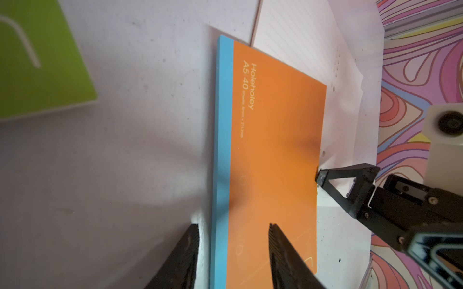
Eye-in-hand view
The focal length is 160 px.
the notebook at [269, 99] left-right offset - 3 centimeters right
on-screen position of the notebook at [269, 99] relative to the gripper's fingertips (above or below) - above
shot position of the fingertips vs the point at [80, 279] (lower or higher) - higher
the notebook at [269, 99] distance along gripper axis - 7 centimeters
